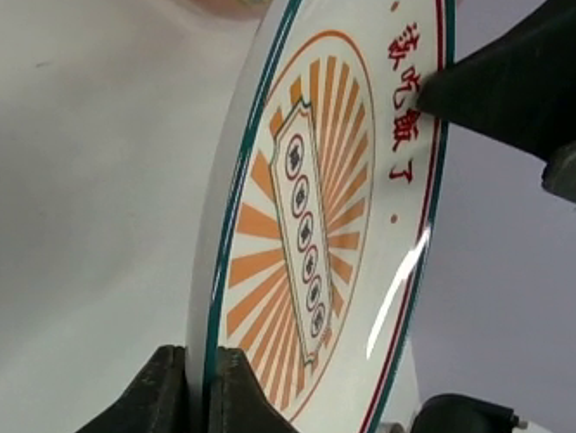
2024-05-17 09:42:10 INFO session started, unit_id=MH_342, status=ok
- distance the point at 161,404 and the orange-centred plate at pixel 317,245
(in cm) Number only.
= 9
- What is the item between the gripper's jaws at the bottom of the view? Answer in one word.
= Plate
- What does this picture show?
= A black gripper is holding a white plate tilted on its edge, with a dark green rim, an orange sunburst design and red Chinese characters, above a pale surface.
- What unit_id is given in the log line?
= The unit_id in the log line is MH_342.
